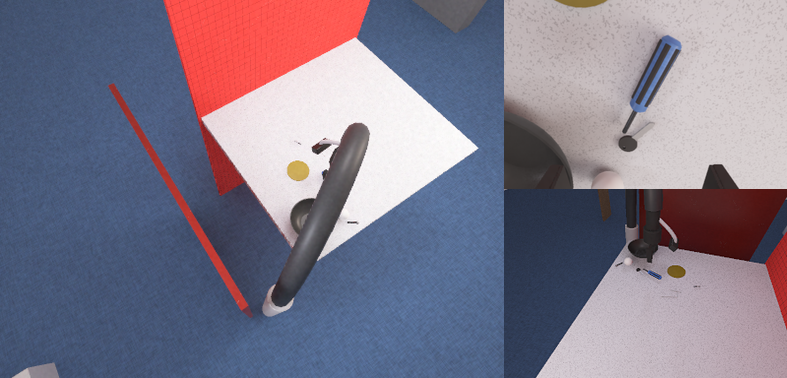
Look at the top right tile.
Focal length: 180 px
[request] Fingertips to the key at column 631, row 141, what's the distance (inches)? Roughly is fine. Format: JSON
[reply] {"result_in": 5}
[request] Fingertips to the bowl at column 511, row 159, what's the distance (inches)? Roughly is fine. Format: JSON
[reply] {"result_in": 9}
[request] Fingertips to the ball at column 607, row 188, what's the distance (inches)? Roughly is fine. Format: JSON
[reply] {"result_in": 5}
